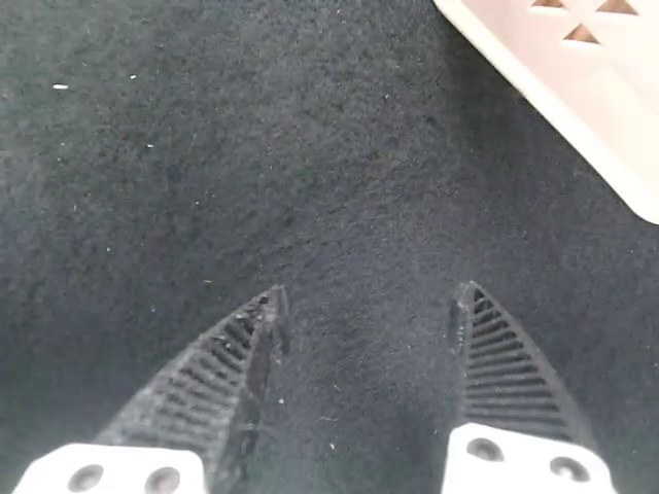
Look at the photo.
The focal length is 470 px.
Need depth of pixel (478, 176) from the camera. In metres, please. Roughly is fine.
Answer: 0.17 metres, roughly.
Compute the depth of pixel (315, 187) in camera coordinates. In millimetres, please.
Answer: It's about 165 millimetres away.
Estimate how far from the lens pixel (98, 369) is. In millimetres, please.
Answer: The depth is 148 millimetres.
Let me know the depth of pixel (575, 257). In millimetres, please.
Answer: Approximately 176 millimetres.
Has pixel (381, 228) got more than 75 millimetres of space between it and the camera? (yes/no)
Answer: Yes.
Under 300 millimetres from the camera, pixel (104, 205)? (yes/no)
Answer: Yes.
